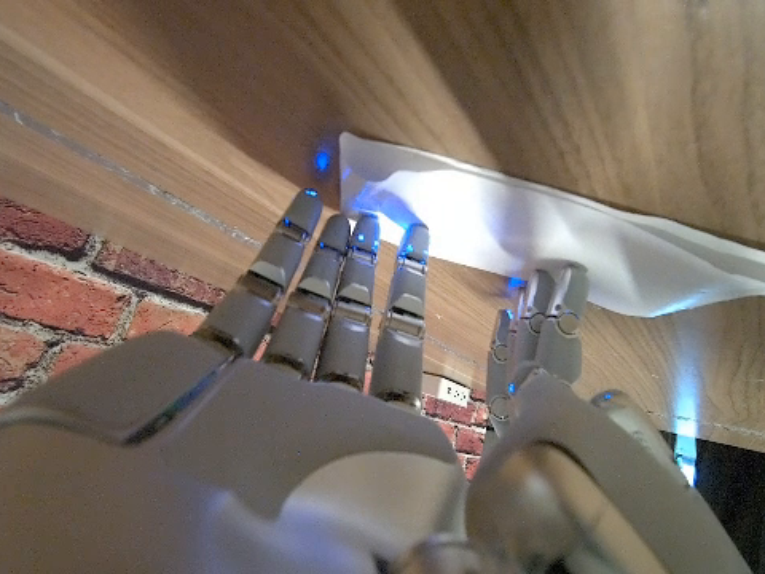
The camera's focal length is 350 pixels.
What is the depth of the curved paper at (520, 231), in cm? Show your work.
True size ≈ 17.7 cm
Opposite edges: (341, 181), (749, 296)
Size in pixels = sqrt((749 - 341)^2 + (296 - 181)^2) = 424 px
Distance = focal length * true size / size in pixels = 350 * 17.7 / 424 = 14.6 cm
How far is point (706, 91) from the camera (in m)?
0.082
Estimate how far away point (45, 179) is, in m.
0.274
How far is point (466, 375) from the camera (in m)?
0.697
